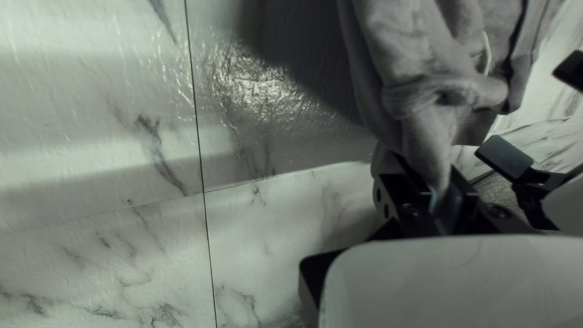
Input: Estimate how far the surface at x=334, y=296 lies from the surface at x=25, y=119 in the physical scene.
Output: Just about 0.173 m.
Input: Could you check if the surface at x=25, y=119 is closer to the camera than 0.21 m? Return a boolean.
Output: True
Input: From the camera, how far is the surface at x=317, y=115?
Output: The surface at x=317, y=115 sits about 0.230 m away.
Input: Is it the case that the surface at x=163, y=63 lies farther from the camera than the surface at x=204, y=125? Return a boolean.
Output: False
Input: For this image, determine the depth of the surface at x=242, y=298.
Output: Estimated at 0.349 m.
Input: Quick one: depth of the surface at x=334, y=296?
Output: About 0.071 m.
